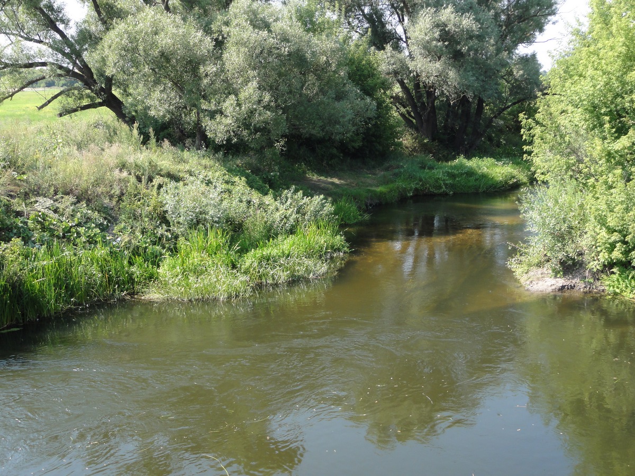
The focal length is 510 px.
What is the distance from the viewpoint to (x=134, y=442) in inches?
244

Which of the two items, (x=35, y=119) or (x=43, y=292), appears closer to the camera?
(x=43, y=292)

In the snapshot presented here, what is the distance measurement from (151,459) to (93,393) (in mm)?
1814

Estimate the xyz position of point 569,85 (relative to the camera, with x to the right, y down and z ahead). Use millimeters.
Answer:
(6171, -3744, 12531)

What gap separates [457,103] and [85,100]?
74.2 ft

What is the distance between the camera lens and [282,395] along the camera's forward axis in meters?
7.18

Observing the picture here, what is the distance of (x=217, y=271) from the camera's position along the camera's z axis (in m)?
11.8

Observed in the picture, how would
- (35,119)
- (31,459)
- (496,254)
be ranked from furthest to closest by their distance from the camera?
(35,119) > (496,254) > (31,459)

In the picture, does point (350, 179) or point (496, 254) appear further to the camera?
point (350, 179)

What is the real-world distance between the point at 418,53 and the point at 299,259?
62.1ft

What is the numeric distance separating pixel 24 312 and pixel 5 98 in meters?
14.1

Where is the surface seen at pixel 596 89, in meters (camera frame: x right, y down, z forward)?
(5.93, -3.16, 10.87)

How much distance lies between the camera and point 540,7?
30.7 m

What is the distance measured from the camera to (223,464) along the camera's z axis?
5828 millimetres

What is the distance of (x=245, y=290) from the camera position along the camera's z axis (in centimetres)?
1156

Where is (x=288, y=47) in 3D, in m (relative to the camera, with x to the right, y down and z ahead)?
(-1.07, -7.06, 18.91)

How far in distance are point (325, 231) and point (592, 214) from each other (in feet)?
22.5

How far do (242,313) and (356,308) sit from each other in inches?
92.3

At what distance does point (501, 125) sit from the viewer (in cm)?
3784

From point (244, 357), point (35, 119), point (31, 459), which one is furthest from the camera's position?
point (35, 119)

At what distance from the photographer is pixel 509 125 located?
39.3 metres

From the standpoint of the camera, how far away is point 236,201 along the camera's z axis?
14180mm

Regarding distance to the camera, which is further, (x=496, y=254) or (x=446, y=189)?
(x=446, y=189)
